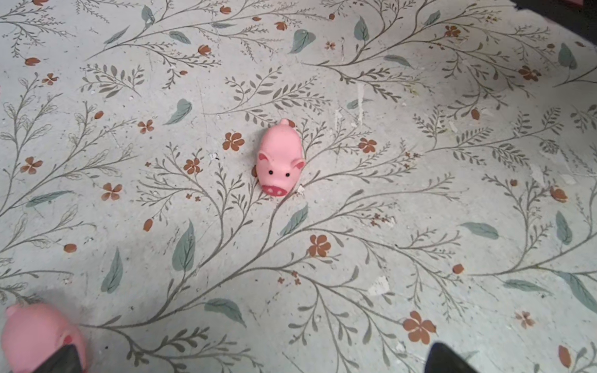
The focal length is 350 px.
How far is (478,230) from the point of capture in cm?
26.5

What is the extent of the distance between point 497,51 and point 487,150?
0.371 ft

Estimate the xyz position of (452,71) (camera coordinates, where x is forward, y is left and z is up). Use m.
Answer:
(0.330, -0.136, 0.098)

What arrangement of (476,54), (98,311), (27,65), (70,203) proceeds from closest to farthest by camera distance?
1. (98,311)
2. (70,203)
3. (27,65)
4. (476,54)

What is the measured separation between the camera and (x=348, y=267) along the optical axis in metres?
0.24

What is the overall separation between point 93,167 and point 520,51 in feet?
1.28

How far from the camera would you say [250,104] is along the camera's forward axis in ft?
0.91

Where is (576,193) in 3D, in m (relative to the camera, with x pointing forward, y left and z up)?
(0.293, -0.206, -0.003)

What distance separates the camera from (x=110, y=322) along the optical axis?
0.20 m

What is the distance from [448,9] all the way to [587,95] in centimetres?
14.0

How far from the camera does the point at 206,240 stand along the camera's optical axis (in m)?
0.23

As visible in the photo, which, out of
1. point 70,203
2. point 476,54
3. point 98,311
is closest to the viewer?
point 98,311

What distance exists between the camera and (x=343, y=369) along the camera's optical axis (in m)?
0.21

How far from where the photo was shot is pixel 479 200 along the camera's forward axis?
10.87 inches

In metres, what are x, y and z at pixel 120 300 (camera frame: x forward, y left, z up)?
(0.202, 0.108, -0.064)

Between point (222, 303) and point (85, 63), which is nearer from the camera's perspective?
point (222, 303)

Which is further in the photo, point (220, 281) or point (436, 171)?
point (436, 171)

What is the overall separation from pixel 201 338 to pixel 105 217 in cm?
9.8

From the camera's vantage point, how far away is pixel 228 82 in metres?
0.28

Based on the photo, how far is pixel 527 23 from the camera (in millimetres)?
374

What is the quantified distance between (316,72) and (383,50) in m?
0.07

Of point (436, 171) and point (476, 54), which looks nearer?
point (436, 171)

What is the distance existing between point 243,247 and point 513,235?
18.9 centimetres
